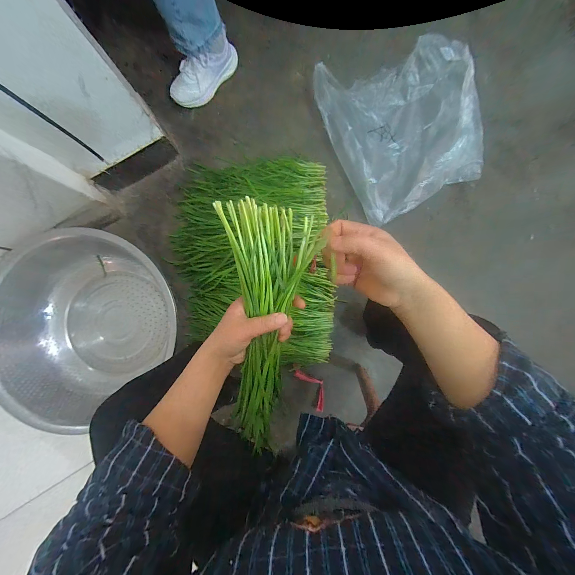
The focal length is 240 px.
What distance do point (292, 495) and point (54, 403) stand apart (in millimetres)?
752

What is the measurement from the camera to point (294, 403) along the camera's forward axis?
2.571ft

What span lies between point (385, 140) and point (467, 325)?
736 millimetres

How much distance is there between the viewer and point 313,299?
28.01 inches

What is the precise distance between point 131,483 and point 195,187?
2.509 ft

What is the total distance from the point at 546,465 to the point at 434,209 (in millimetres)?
761

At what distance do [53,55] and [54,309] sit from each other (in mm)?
650

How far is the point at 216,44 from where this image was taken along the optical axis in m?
0.69

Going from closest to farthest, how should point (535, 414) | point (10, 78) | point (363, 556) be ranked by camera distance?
point (363, 556), point (535, 414), point (10, 78)

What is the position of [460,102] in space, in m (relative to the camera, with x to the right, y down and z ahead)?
(0.538, -0.575, 0.756)

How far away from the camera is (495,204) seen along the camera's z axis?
2.999 feet

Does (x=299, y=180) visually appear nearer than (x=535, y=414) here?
No

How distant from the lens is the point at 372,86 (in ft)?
2.51

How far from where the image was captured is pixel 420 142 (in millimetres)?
771

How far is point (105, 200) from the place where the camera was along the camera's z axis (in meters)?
0.74

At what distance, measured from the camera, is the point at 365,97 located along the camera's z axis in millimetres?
769

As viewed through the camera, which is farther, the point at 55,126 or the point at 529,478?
the point at 55,126

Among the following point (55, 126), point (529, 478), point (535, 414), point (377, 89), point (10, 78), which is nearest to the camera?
point (529, 478)

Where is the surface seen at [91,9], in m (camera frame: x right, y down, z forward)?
(-0.611, -0.869, 0.760)

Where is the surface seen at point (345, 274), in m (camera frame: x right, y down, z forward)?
(0.069, -0.016, 0.287)

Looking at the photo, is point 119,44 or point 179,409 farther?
point 119,44

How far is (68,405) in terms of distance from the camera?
683mm

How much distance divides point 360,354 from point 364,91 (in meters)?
0.84
